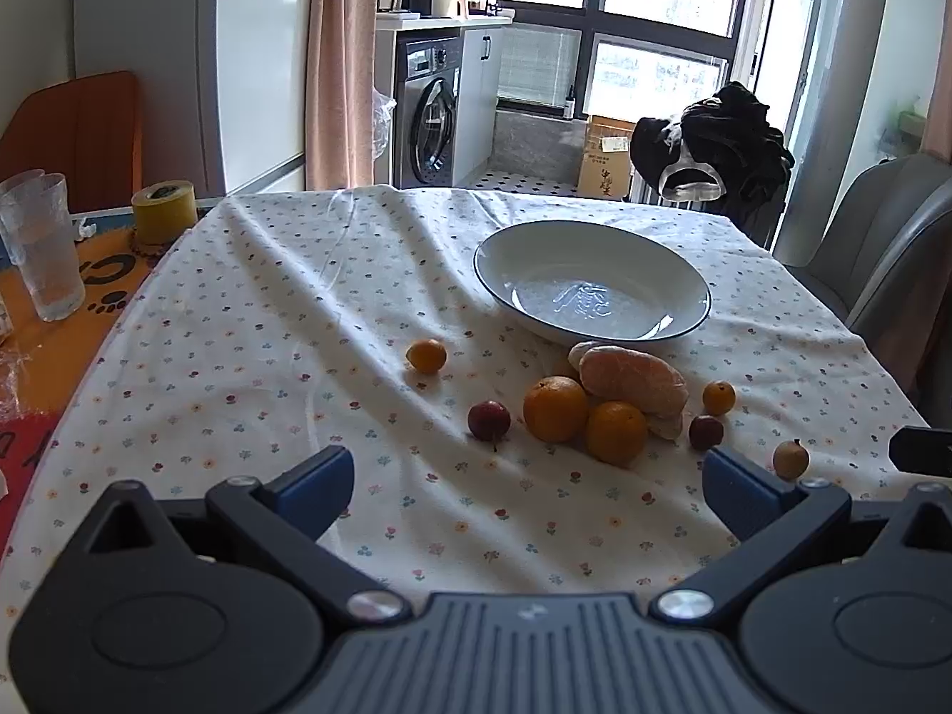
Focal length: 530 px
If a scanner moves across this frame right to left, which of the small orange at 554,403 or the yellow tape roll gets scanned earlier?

the small orange

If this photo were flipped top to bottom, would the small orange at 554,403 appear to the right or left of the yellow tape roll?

right

